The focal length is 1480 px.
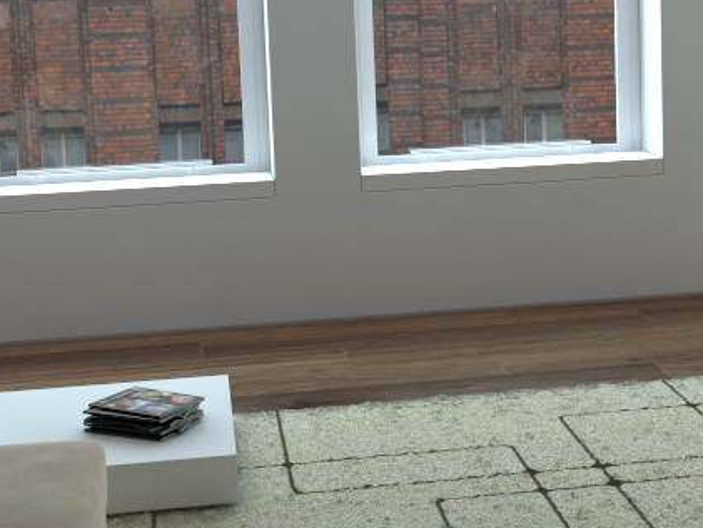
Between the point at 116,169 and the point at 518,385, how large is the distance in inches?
90.6

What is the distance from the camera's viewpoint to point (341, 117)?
676 centimetres

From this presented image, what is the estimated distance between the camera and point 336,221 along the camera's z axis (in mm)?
6849

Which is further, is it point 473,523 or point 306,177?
point 306,177

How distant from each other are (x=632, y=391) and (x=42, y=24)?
10.6ft

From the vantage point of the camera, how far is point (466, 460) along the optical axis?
4.90m

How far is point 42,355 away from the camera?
658 centimetres

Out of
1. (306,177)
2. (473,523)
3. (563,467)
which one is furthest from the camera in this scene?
(306,177)

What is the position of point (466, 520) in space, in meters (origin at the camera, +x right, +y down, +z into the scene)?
(0.34, 0.74, 4.38)

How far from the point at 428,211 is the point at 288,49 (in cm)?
99

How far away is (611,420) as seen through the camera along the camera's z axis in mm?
5240

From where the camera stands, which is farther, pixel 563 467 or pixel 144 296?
pixel 144 296

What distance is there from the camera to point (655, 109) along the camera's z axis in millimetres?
7015

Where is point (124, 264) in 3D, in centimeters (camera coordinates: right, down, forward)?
(-102, 0, 678)

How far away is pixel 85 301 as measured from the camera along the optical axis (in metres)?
6.79

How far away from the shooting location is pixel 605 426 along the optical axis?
516cm

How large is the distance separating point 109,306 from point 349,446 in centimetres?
207

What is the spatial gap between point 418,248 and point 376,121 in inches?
26.5

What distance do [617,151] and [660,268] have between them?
63cm

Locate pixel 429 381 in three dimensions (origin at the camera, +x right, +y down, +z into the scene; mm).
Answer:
(311, 460, 5884)

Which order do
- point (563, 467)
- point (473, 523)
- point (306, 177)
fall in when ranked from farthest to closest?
1. point (306, 177)
2. point (563, 467)
3. point (473, 523)

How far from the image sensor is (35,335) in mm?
6797

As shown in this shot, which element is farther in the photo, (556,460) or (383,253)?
(383,253)
